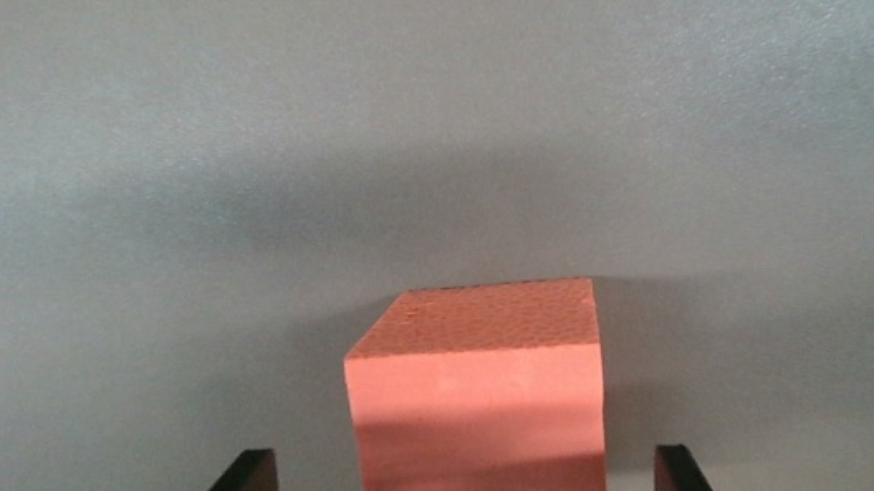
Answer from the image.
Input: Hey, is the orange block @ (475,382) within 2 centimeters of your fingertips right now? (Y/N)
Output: N
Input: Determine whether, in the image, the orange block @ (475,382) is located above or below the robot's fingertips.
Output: above
